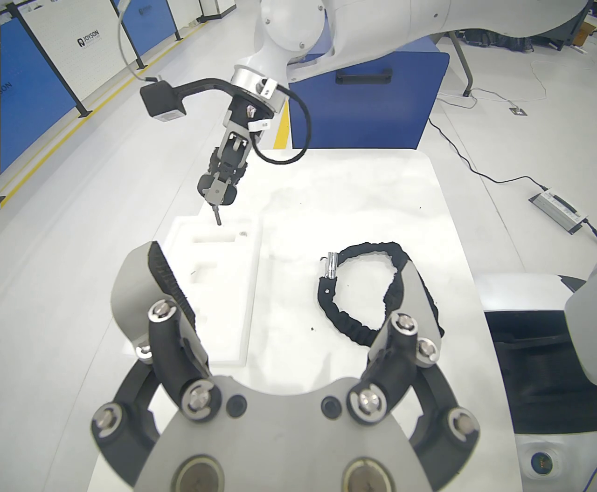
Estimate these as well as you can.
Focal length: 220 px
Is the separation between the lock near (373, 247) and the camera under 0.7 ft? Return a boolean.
False
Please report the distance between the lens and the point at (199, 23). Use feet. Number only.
14.4
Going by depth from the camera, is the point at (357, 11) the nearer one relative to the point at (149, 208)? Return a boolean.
True
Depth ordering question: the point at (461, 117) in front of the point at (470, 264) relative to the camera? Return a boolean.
False
